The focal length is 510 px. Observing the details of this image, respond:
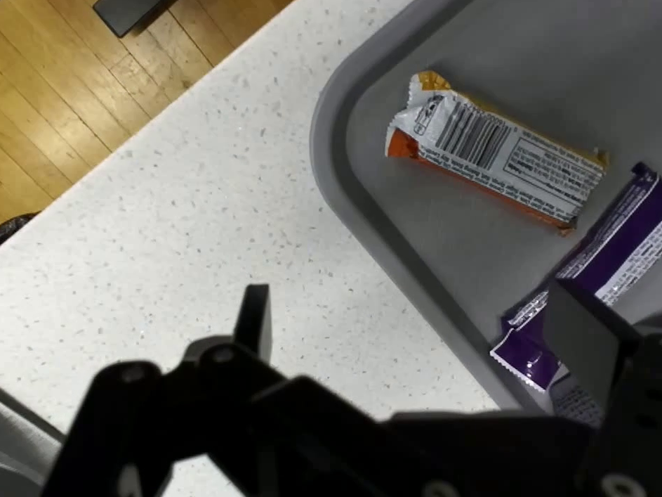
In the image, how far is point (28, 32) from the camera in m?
1.03

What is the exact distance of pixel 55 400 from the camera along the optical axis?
32.2cm

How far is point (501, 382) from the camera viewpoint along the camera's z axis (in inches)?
13.10

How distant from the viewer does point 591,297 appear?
14.6 cm

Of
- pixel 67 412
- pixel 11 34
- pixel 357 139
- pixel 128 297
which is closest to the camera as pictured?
pixel 357 139

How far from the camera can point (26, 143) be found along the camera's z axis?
1.11 meters

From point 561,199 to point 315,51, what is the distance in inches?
5.92

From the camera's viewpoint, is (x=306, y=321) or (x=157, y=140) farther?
(x=306, y=321)

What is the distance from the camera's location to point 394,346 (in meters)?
0.33

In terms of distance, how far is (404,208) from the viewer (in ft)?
0.97

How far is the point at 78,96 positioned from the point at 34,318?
3.126 feet

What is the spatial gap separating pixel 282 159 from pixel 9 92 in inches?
42.25

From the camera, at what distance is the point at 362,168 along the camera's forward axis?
0.930ft

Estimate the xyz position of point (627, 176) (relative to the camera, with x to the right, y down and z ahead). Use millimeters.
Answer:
(171, -42, 302)

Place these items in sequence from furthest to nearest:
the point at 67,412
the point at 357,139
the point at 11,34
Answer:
the point at 11,34 > the point at 67,412 > the point at 357,139

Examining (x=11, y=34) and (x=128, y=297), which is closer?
(x=128, y=297)

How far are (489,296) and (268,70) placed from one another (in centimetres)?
18.8

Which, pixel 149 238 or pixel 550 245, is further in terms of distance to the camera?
pixel 550 245

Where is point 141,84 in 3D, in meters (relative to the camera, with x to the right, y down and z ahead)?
(-0.413, -0.356, 1.099)

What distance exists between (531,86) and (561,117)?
2.5 cm

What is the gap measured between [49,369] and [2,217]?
1051 millimetres

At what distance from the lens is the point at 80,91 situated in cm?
109.0

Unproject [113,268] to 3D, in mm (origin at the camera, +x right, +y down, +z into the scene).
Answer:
(-126, 12, 293)
